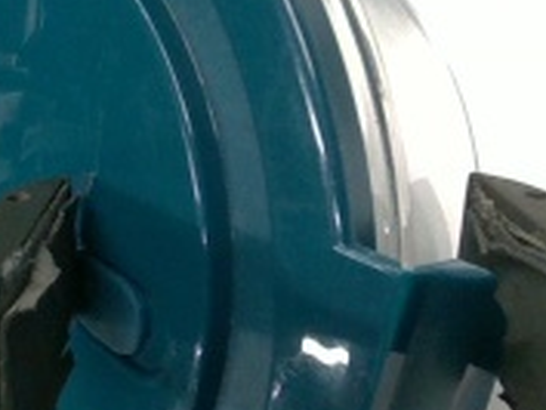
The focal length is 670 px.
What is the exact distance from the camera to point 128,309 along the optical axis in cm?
8.9

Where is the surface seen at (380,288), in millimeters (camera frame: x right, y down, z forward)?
(10, 8, 63)

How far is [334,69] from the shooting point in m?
0.07

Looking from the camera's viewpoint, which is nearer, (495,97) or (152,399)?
(152,399)

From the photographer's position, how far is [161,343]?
0.09 metres

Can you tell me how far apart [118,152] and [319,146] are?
3.5 centimetres

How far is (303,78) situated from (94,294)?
0.150 feet

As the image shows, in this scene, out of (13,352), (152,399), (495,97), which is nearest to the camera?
(13,352)

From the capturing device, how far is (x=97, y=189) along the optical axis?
0.10m

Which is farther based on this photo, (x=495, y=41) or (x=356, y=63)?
(x=495, y=41)

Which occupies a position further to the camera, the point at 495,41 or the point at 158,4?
the point at 495,41

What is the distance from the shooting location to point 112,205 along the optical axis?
93 mm

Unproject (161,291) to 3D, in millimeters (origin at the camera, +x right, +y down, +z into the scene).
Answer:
(-14, 11, 85)

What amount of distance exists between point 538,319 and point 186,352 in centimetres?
4.1

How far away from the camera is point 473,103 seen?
17.7 cm

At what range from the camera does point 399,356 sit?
64 millimetres

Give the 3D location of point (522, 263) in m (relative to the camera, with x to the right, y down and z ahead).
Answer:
(0.029, 0.007, 0.081)

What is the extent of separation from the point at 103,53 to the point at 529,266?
2.43 inches

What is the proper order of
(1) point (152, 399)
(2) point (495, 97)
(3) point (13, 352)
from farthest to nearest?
(2) point (495, 97) > (1) point (152, 399) > (3) point (13, 352)

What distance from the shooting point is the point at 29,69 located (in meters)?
0.11

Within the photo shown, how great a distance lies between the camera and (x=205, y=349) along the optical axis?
0.08 meters
